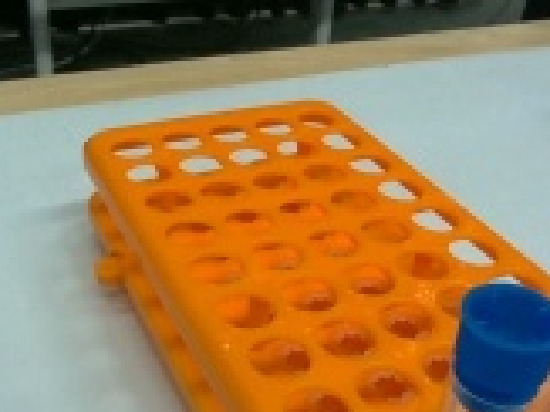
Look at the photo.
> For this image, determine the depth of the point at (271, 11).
about 97.1 in
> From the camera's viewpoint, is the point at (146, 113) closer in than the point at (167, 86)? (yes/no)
yes
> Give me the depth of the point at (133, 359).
about 10.7 in
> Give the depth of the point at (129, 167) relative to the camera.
about 11.7 in
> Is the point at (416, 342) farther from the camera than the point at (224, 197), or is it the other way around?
the point at (224, 197)
